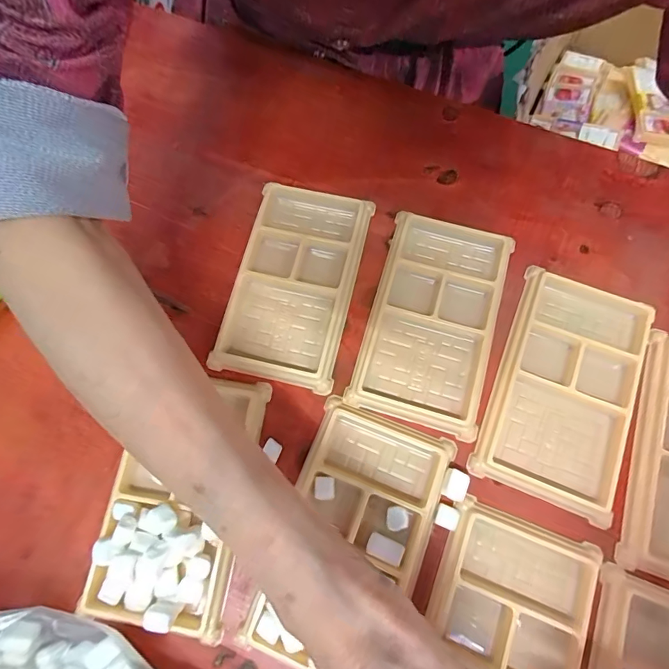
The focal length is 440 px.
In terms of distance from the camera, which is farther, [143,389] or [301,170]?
[301,170]

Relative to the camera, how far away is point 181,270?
30.0 cm

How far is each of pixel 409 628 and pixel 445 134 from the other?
0.309 metres

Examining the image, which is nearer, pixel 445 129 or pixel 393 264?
pixel 393 264

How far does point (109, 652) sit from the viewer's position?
0.221 m

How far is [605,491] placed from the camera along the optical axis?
0.802 feet

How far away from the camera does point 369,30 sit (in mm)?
277

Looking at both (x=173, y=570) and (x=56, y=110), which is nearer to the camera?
(x=56, y=110)

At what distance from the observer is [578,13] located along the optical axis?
0.774 feet

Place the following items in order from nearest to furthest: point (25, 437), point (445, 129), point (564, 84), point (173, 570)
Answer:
1. point (173, 570)
2. point (25, 437)
3. point (445, 129)
4. point (564, 84)

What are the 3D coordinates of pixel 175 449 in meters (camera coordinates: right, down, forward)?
(-0.058, 0.041, 0.161)

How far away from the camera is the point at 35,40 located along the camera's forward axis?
15.0cm

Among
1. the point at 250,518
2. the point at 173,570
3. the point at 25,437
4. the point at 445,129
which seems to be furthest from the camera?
the point at 445,129

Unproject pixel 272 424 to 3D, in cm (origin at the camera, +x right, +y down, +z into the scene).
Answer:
(-3.7, 5.4, 26.8)

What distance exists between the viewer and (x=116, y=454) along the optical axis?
265 mm

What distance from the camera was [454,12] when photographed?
250 mm

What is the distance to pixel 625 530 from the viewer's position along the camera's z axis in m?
0.244

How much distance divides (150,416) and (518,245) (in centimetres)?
25.1

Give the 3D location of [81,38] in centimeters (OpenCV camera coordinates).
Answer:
(-9.5, -11.1, 16.0)

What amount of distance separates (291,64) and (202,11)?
9.5cm

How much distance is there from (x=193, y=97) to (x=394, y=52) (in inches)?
6.55

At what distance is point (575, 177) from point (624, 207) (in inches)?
1.53

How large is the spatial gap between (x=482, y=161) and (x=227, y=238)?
0.630ft
